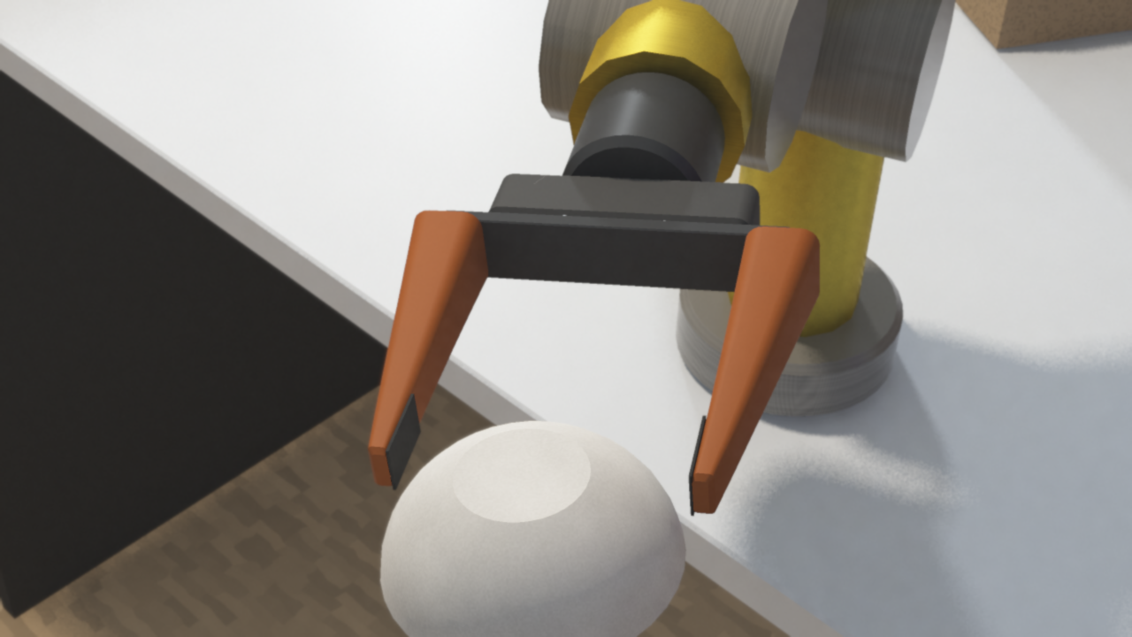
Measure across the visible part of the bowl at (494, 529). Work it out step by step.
Real size ≈ 8.1 cm
Edges: (386, 529), (682, 529)
Size in pixels = 682 − 386 = 296 px
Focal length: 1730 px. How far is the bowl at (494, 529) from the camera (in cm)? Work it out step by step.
Distance = focal length × real size / size in pixels = 1730 × 8.1 / 296 = 47.3 cm
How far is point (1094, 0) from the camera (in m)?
1.102
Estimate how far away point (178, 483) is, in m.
1.752
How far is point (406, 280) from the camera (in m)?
0.553
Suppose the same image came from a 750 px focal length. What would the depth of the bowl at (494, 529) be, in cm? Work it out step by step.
Distance = focal length × real size / size in pixels = 750 × 8.1 / 296 = 20.5 cm
